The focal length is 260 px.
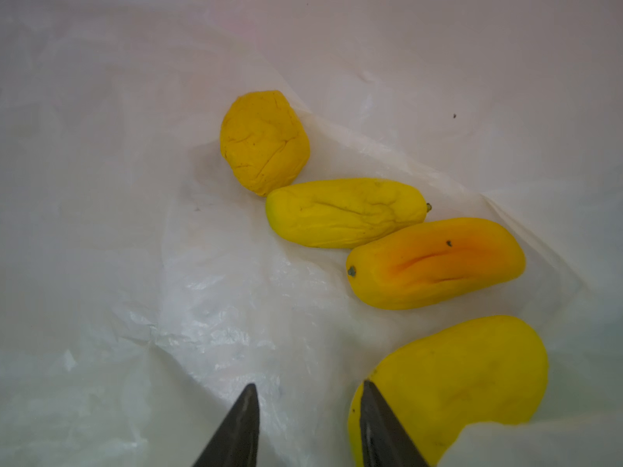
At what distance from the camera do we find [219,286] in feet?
0.614

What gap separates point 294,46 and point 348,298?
0.300 metres

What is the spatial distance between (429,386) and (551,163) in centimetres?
27.6

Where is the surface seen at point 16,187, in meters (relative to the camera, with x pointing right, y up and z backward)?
(-0.241, 0.035, -0.214)

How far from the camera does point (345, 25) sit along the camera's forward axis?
36.5 centimetres

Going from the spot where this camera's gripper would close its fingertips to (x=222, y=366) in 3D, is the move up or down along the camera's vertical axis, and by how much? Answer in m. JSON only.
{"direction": "down", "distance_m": 0.026}

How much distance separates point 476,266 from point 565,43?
35.7 centimetres

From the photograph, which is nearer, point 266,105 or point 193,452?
point 193,452

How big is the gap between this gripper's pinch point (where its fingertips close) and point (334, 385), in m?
0.082

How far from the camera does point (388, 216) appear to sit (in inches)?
6.99

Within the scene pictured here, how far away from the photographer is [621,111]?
1.036ft

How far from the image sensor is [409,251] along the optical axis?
6.51 inches

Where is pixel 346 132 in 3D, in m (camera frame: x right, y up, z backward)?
(0.036, 0.094, -0.269)

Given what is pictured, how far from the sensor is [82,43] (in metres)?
0.305

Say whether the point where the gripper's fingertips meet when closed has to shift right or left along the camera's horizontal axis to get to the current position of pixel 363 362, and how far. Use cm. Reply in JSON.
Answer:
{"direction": "right", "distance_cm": 3.5}

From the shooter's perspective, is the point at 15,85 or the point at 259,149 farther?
the point at 15,85

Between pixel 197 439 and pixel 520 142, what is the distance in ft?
1.250

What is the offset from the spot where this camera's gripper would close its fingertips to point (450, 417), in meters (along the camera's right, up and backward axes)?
(0.069, -0.031, -0.033)

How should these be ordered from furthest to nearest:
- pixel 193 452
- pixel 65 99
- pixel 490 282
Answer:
pixel 65 99
pixel 490 282
pixel 193 452

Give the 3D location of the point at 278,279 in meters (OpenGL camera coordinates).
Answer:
(-0.024, -0.032, -0.190)

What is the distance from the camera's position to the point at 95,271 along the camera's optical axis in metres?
0.187

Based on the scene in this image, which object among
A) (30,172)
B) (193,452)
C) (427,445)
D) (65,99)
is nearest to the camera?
(427,445)

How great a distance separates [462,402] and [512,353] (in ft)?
0.131

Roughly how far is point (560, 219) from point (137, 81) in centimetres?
43.6

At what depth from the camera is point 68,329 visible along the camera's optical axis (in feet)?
0.554

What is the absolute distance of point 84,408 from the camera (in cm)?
15.1
